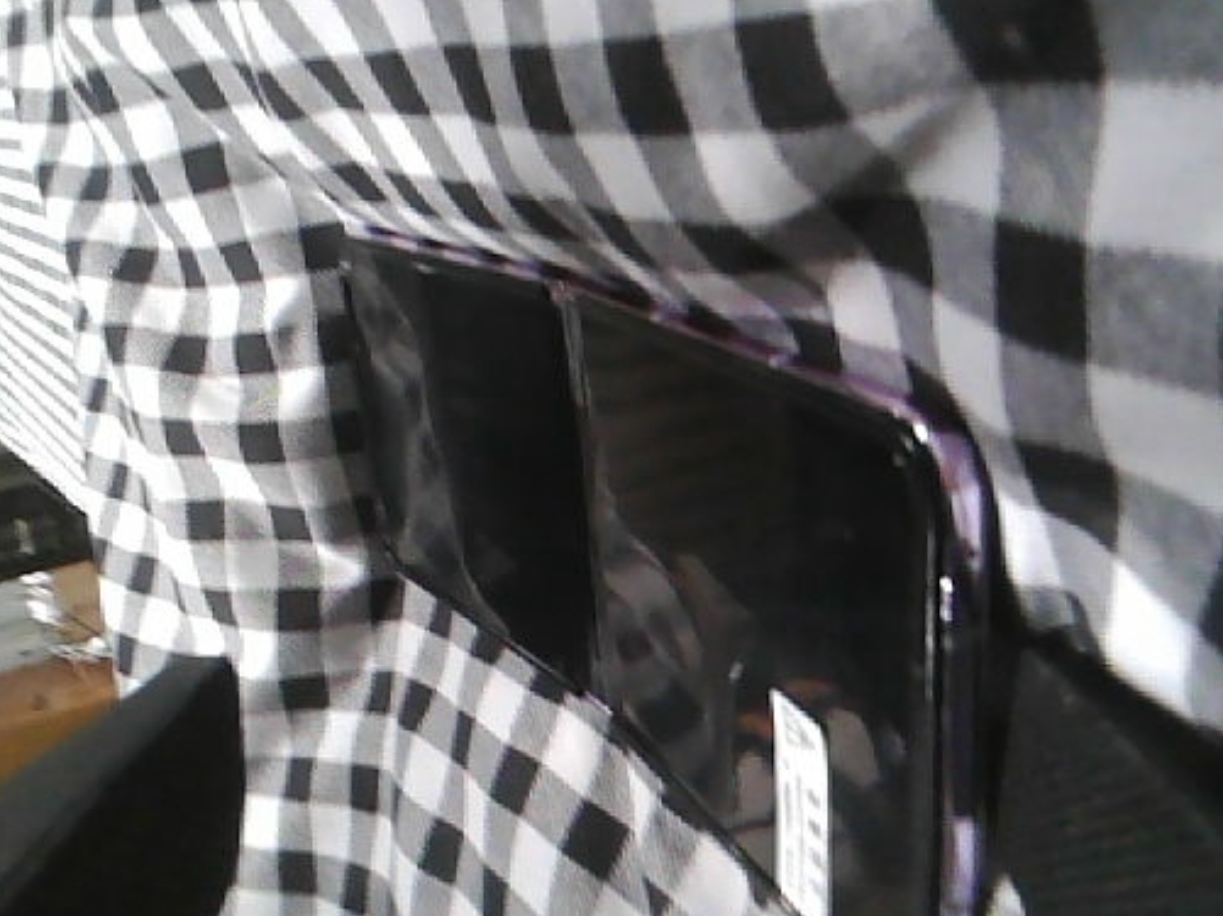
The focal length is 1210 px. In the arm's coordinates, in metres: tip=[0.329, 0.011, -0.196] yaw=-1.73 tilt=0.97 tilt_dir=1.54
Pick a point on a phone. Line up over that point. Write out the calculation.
Phone: pixel (728, 621)
Where the gripper would land: (836, 652)
Offset right in the picture ≈ -0.022 m
Offset up in the picture ≈ -0.011 m (as if seen from straight overhead; perspective puts the point's pixel above the landing spot)
Picture right, in the arm's axes = (cos(yaw), sin(yaw)) = (cos(-1.73), sin(-1.73)) = (-0.159, -0.987)
Picture up, in the arm's axes = (-sin(yaw), cos(yaw)) = (0.987, -0.159)
Move = offset right * picture right + offset up * picture up = -0.022 * (-0.159, -0.987) + (-0.011) * (0.987, -0.159) = (-0.007, 0.023) m
Goal = tip + move = (0.329, 0.011) + (-0.007, 0.023) = (0.322, 0.034) m
Distance to move = sqrt((-0.007)^2 + 0.023^2) = 0.024 m
Lined up to begin with (within 0.02 m)? 0.024 >= 0.02, so no
